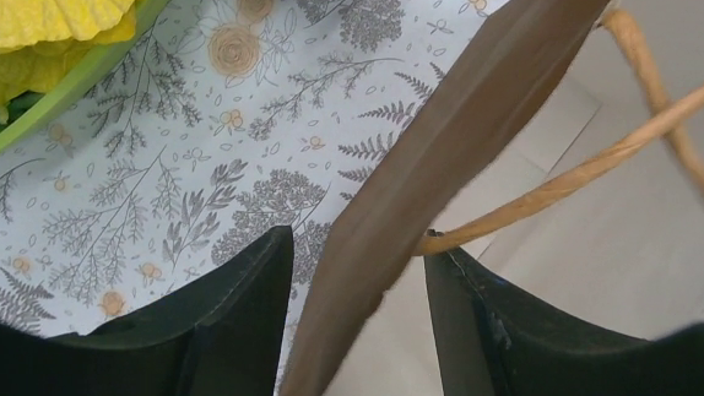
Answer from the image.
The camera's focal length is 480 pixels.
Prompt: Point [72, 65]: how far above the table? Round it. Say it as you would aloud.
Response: eight centimetres

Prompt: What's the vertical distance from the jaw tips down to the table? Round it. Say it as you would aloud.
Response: twenty-three centimetres

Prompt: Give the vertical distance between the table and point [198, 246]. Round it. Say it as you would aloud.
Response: zero centimetres

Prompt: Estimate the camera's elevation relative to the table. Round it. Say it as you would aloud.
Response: thirty-eight centimetres

